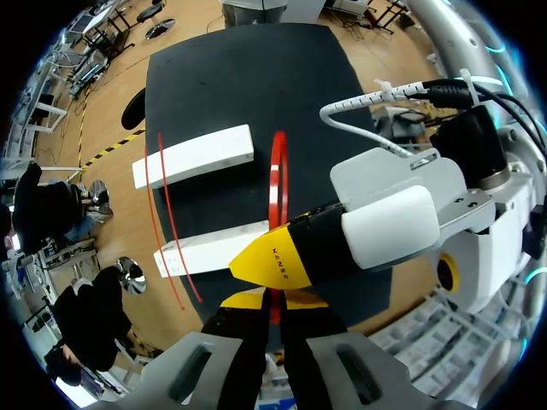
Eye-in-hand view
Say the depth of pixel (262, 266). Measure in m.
~0.078m.
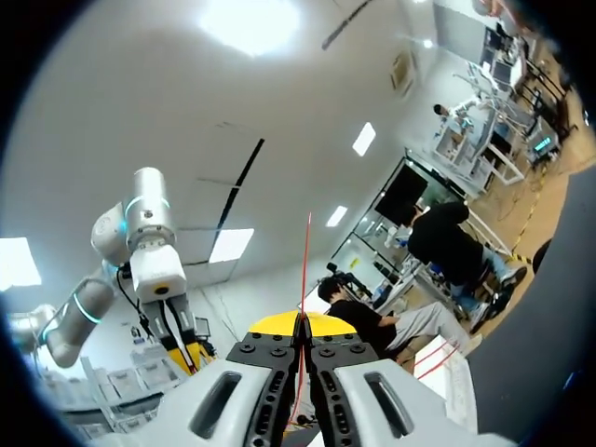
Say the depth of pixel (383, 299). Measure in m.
~1.767m.
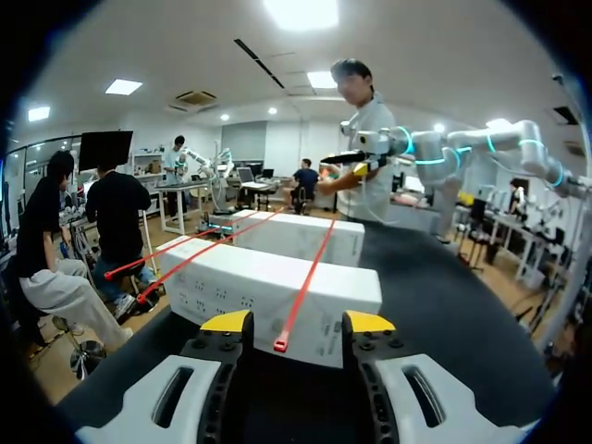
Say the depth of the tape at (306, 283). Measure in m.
~0.173m.
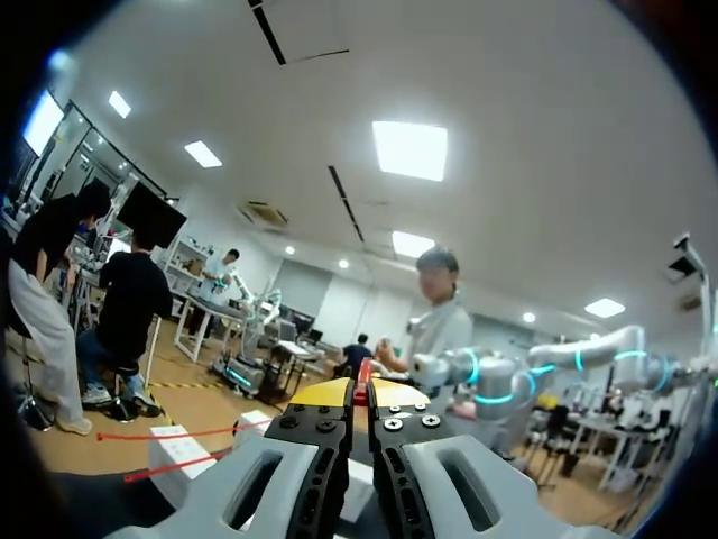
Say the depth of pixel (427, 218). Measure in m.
~2.684m.
